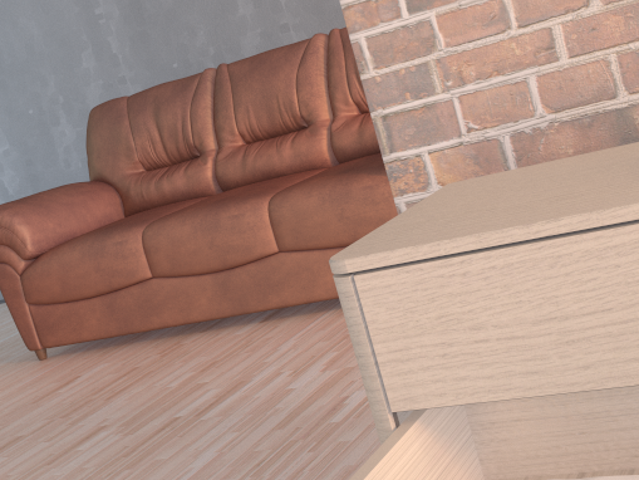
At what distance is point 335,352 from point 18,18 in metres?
3.81

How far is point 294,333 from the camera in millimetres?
3716

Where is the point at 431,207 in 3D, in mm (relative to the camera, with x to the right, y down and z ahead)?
(126, -36, 1268)

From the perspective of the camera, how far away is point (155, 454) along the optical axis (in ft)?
9.16

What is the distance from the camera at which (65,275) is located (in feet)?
14.1

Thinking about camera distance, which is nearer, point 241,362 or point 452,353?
point 452,353

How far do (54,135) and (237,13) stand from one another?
1426 mm

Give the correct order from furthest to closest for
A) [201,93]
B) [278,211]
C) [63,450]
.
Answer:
[201,93] → [278,211] → [63,450]

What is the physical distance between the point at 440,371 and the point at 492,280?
0.36 ft

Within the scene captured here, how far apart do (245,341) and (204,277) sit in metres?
0.36

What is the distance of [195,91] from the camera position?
4.79 m

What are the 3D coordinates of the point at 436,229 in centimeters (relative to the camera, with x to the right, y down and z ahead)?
(12, -1, 111)

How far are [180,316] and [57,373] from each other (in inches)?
20.4

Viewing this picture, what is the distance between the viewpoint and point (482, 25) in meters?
1.44

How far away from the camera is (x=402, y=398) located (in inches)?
43.2

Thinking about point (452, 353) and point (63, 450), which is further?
point (63, 450)

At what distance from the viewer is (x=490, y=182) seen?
52.7 inches

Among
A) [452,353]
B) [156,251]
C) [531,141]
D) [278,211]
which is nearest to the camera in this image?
[452,353]

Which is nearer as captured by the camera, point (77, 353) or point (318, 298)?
point (318, 298)

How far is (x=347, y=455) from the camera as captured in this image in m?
2.40

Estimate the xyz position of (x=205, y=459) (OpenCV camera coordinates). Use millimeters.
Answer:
(-272, 521, 2640)

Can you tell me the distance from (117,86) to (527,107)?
16.1 feet

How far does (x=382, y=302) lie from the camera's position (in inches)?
42.5
